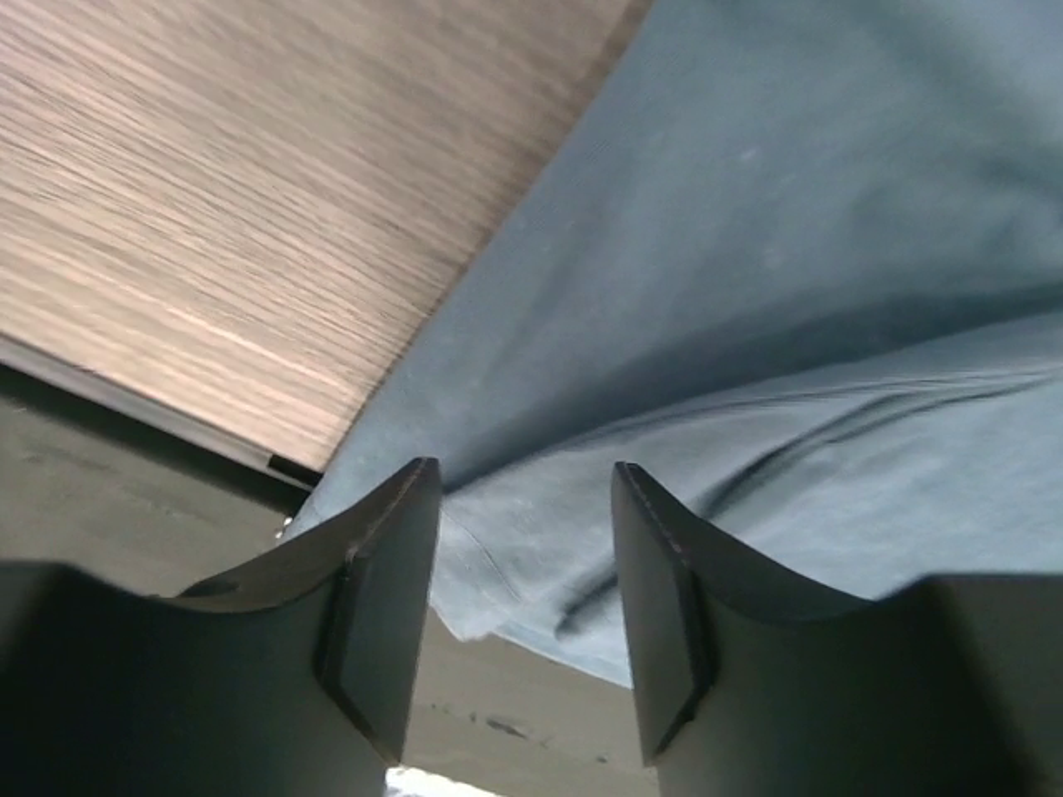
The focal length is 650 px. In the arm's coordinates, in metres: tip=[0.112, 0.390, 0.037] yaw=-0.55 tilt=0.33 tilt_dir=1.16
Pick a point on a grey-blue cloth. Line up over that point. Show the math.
Grey-blue cloth: at (773, 289)
Where the gripper would land: (527, 421)
Gap right in the image ≈ 0.056 m
Gap up in the image ≈ 0.039 m
Image right, in the arm's axes = (cos(yaw), sin(yaw)) = (cos(-0.55), sin(-0.55)) = (0.853, -0.523)
Image up, in the arm's axes = (-sin(yaw), cos(yaw)) = (0.523, 0.853)
Move = gap right * image right + gap up * image up = 0.056 * (0.853, -0.523) + 0.039 * (0.523, 0.853) = (0.068, 0.004) m
New position = tip + move = (0.112, 0.390) + (0.068, 0.004) = (0.180, 0.394) m
Length of the move = sqrt(0.068^2 + 0.004^2) = 0.068 m
Lined up before the move (within 0.02 m)? 0.068 >= 0.02, so no
